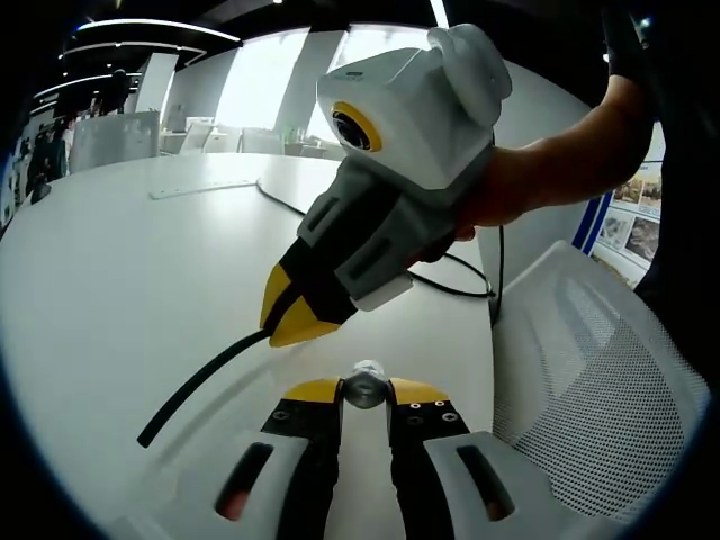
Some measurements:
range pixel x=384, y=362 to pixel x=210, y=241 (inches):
10
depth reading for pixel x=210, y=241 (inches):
10
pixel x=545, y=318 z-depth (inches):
10
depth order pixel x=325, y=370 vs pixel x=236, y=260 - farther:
pixel x=236, y=260
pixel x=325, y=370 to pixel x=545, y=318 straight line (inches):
12
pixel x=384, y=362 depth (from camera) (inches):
7
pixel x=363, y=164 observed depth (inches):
5
